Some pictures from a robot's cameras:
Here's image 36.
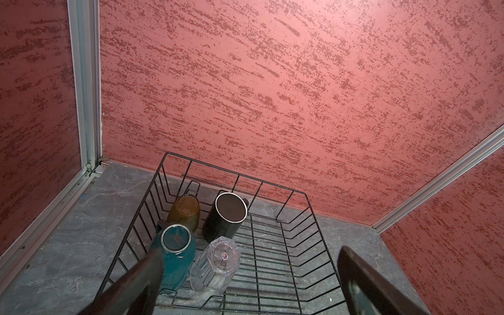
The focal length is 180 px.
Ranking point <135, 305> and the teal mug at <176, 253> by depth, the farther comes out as the teal mug at <176, 253>.
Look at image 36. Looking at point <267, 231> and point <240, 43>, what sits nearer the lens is point <240, 43>.
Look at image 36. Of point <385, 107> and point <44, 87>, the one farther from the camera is point <385, 107>.
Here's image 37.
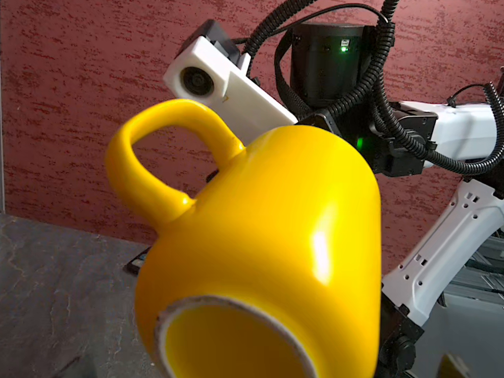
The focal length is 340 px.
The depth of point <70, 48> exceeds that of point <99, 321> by 0.133 m.
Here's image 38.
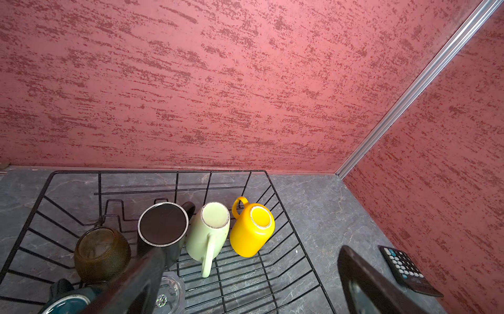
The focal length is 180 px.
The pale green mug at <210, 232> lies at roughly 0.322 m from the camera.
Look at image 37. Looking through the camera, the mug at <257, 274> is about 0.088 m away.
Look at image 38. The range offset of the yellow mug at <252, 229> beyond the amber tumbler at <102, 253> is 0.107 m.
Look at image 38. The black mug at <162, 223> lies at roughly 0.303 m from the camera.
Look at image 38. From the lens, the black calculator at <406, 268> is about 0.581 m away.
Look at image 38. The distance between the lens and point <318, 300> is 0.432 m.
